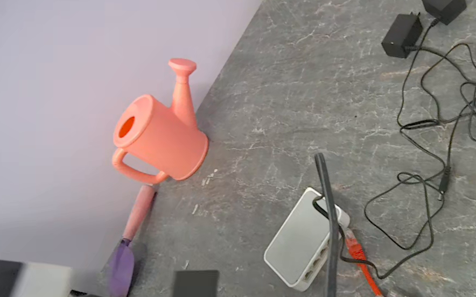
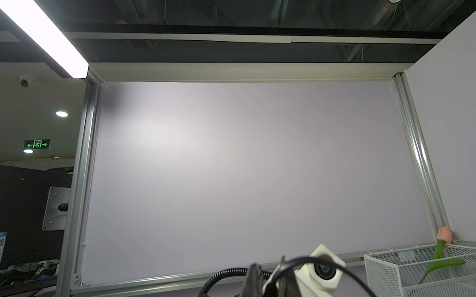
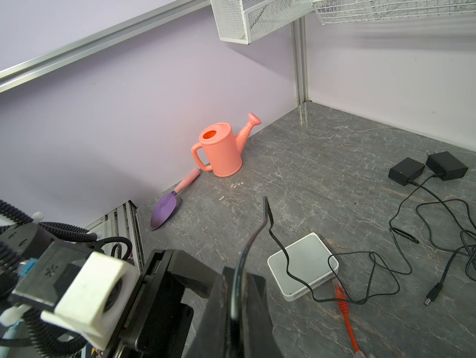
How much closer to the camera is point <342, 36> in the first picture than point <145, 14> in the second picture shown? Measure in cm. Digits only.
199.2
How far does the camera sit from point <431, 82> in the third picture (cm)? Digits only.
45.6
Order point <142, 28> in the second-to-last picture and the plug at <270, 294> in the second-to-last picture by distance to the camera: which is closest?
plug at <270, 294> in the second-to-last picture
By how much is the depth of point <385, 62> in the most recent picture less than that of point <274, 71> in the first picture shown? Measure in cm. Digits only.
16.5
